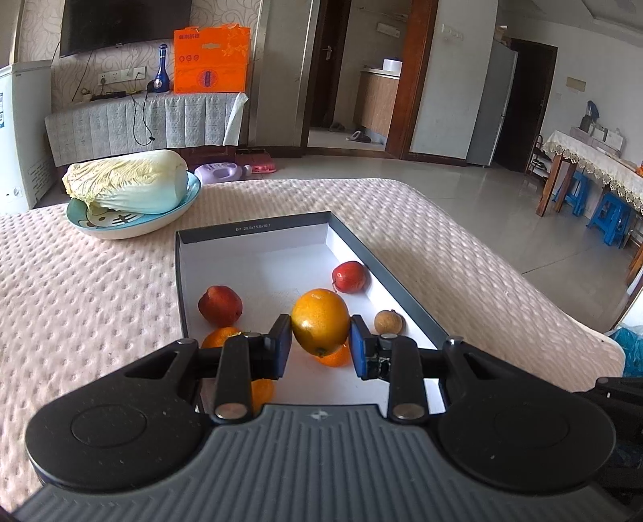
Q1. In this picture, how far from the camera is the blue plate at (120, 230)?
A1. 11.1 inches

Q2. Pick the farther one: the box at (399, 290) or pixel (525, 296).
A2. Pixel (525, 296)

Q3. From this vantage point, how far off is pixel (165, 182)?
A3. 13.0 inches

Q4. Tell me how far into the scene the small brown fruit at (388, 322) sits, measured from the camera.
A4. 9.4 inches

Q5. How do the table at (101, 301) and pixel (188, 77) compare, which is closer to the camera?
A5. The table at (101, 301)

